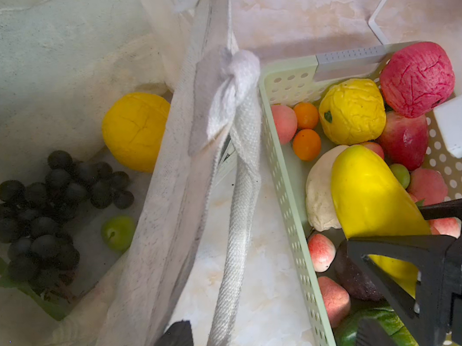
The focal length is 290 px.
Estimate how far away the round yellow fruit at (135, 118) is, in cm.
24.7
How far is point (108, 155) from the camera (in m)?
0.302
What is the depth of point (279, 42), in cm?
38.7
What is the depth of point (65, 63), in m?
0.242
